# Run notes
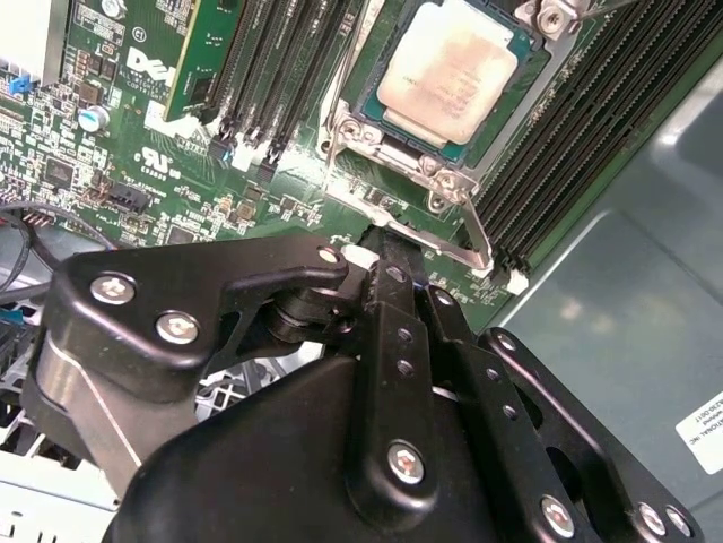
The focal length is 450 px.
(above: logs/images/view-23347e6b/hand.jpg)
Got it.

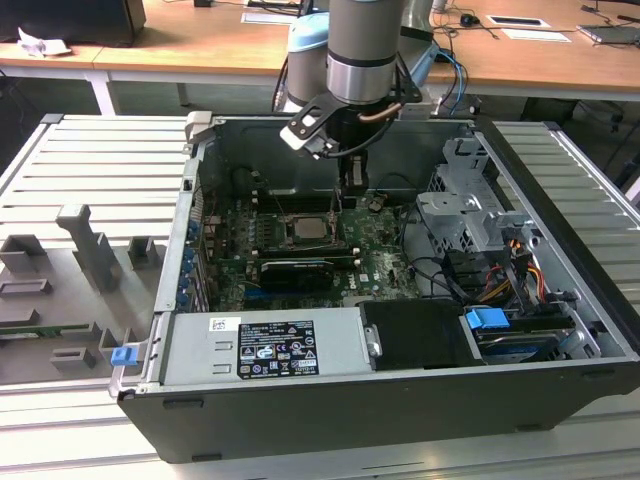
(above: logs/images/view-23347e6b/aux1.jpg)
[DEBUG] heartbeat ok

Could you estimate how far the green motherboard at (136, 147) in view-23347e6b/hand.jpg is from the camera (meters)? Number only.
0.19
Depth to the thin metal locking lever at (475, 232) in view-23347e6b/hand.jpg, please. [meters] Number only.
0.20
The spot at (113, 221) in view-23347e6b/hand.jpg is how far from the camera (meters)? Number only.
0.21
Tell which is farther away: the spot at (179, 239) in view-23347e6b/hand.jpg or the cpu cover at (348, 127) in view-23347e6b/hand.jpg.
spot at (179, 239) in view-23347e6b/hand.jpg
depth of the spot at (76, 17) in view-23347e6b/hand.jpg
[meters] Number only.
0.17
